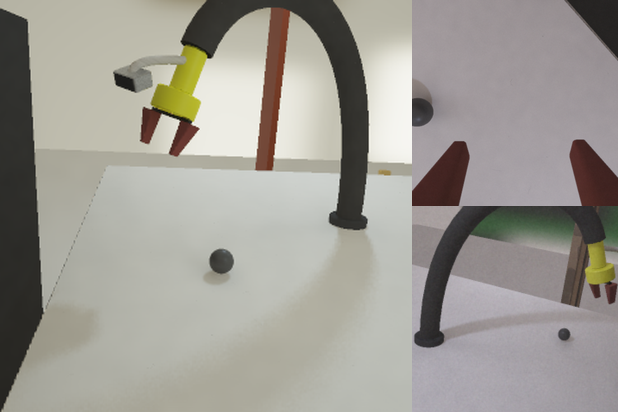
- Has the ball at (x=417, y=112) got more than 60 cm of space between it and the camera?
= no
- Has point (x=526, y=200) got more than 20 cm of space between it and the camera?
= yes
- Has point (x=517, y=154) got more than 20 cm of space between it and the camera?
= yes
